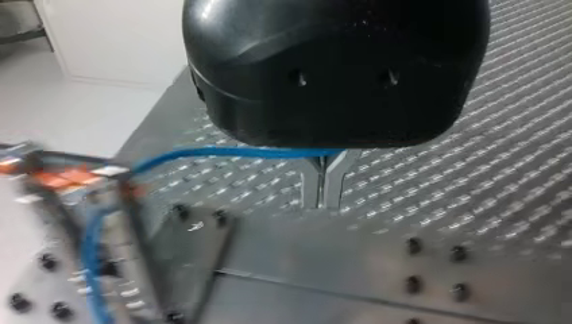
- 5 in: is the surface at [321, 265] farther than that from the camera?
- Yes
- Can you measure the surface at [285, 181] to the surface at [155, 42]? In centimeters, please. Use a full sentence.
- The surface at [155, 42] lies at a distance from the surface at [285, 181] of about 137.4 cm.
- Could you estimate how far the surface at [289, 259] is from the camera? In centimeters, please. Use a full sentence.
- The surface at [289, 259] lies at roughly 28.2 cm from the camera.
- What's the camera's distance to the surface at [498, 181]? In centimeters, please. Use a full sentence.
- The distance between the lens and the surface at [498, 181] is 34.0 cm.
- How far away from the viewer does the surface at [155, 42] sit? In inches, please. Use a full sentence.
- The depth of the surface at [155, 42] is 59.9 in.
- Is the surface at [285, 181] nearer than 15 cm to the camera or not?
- No
